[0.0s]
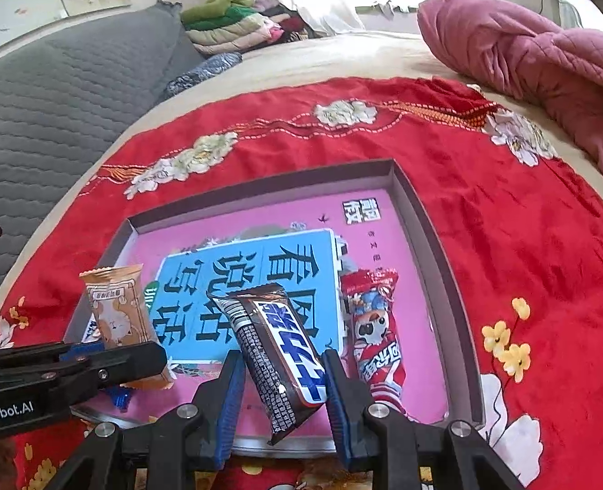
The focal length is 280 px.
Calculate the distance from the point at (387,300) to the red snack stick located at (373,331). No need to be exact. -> The distance from the point at (387,300) to the red snack stick located at (373,331) is 2 cm.
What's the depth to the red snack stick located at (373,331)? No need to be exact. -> The red snack stick located at (373,331) sits 14 cm from the camera.
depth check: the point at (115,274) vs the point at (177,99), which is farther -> Depth comparison of the point at (115,274) and the point at (177,99): the farther is the point at (177,99).
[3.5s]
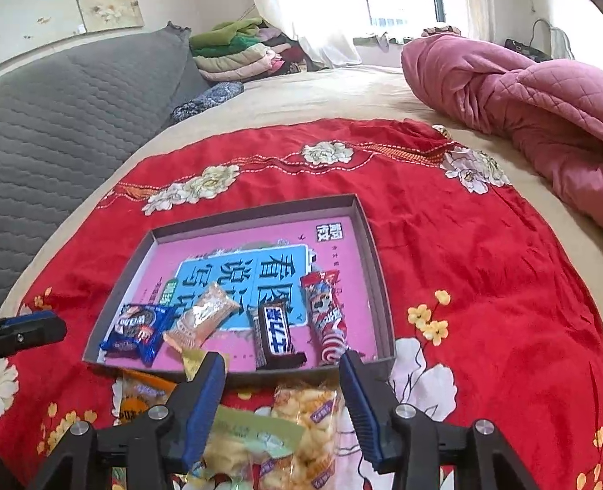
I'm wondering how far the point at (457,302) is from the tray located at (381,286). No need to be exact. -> Between the tray located at (381,286) and the point at (457,302), the distance is 9 cm.
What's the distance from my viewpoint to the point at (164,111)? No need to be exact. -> In this image, the depth of the point at (164,111) is roughly 113 cm.
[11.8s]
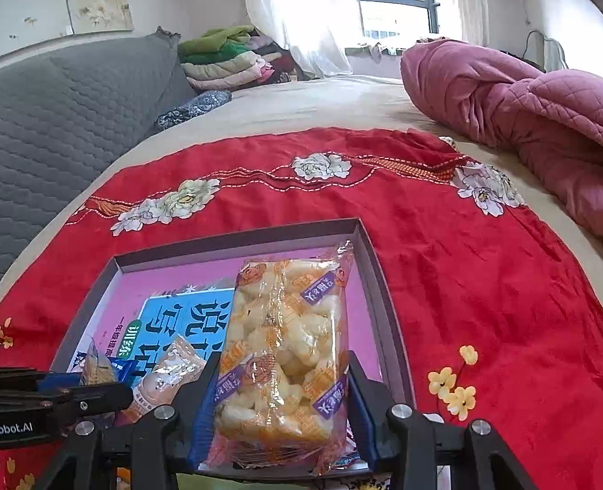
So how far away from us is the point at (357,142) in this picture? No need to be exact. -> The point at (357,142) appears at a camera distance of 49 cm.
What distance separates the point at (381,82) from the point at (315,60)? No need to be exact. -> The 3D distance between the point at (381,82) and the point at (315,60) comes to 122 cm.
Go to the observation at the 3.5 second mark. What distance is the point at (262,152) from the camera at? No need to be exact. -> The scene depth at the point at (262,152) is 56 cm.
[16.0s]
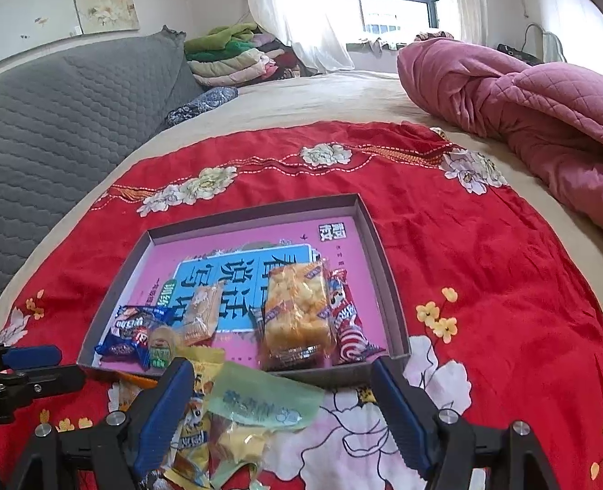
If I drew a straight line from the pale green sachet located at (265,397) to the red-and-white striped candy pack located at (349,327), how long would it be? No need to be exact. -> A straight line from the pale green sachet located at (265,397) to the red-and-white striped candy pack located at (349,327) would be 8 cm long.
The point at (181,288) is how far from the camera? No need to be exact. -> Measured from the camera, the point at (181,288) is 30 cm away.
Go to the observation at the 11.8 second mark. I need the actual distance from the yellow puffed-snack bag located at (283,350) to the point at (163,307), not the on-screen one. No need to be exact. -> The distance separating the yellow puffed-snack bag located at (283,350) and the point at (163,307) is roughly 21 cm.
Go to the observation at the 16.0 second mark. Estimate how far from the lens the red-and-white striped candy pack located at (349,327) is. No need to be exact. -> The distance between the camera and the red-and-white striped candy pack located at (349,327) comes out to 20 cm.
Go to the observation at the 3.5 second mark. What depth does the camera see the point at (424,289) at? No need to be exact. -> The depth of the point at (424,289) is 25 cm.
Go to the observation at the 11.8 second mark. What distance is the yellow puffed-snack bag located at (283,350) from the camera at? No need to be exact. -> The z-distance from the camera to the yellow puffed-snack bag located at (283,350) is 9 cm.
